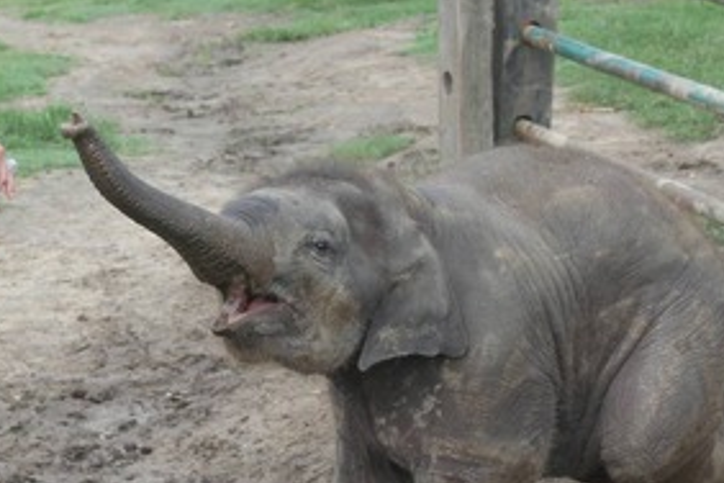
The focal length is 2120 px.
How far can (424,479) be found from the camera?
516 centimetres

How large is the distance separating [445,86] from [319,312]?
3508mm

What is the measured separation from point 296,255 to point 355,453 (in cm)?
91

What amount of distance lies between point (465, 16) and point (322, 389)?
1.50 m

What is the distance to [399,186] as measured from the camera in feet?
16.9

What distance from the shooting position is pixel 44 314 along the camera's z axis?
358 inches

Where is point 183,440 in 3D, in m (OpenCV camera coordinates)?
(-0.66, 0.74, 7.85)

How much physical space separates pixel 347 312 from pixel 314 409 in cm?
283

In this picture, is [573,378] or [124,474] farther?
[124,474]

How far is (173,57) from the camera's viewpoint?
15693mm

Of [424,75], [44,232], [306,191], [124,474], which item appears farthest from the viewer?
[424,75]

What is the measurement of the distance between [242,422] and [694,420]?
105 inches

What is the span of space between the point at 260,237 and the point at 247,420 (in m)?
3.26

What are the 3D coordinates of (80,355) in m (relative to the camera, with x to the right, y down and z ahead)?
(-1.16, 0.47, 8.69)

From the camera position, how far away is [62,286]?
30.9 ft

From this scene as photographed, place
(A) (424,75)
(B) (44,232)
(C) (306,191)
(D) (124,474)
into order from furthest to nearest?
(A) (424,75)
(B) (44,232)
(D) (124,474)
(C) (306,191)

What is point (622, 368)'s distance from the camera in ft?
18.3

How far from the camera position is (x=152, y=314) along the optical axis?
910cm

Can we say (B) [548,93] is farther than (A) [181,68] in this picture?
No

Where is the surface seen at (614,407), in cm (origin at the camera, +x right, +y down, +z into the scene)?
(66, 43, 555)

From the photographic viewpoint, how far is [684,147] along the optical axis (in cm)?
1068

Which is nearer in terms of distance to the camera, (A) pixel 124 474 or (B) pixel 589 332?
(B) pixel 589 332

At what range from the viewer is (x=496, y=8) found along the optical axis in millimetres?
8064
